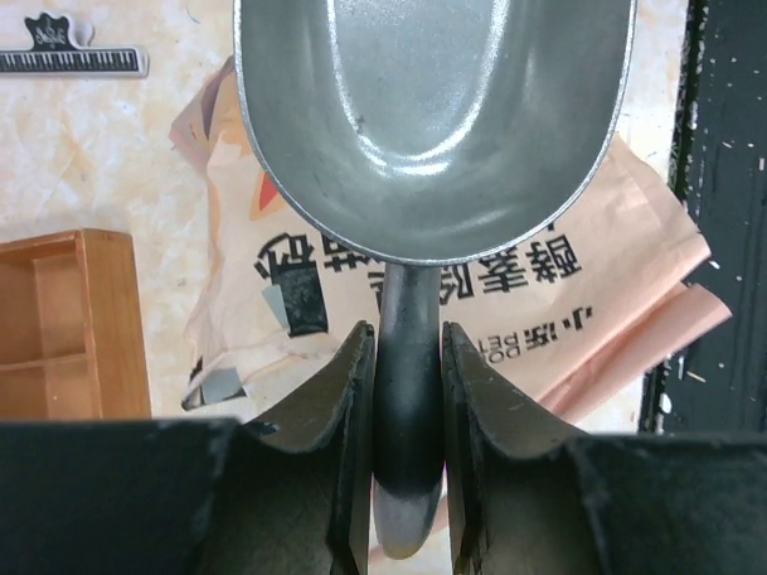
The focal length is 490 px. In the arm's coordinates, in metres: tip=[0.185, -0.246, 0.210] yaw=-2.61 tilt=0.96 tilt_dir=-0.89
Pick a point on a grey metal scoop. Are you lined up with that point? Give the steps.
Grey metal scoop: at (430, 111)
Going straight down, the gripper lands at: (412, 336)
Offset right in the image ≈ 0.010 m
Offset up in the image ≈ 0.059 m
Image right, in the arm's axes = (cos(yaw), sin(yaw)) = (cos(-2.61), sin(-2.61)) = (-0.862, -0.507)
Image up, in the arm's axes = (-sin(yaw), cos(yaw)) = (0.507, -0.862)
Move = offset right · image right + offset up · image up = 0.010 · (-0.862, -0.507) + 0.059 · (0.507, -0.862) = (0.021, -0.056) m
Goal = tip + move = (0.185, -0.246) + (0.021, -0.056) = (0.206, -0.302) m
Distance to move = √(0.021² + (-0.056)²) = 0.060 m
Lined up (within 0.02 m)? 0.060 ≥ 0.02, so no
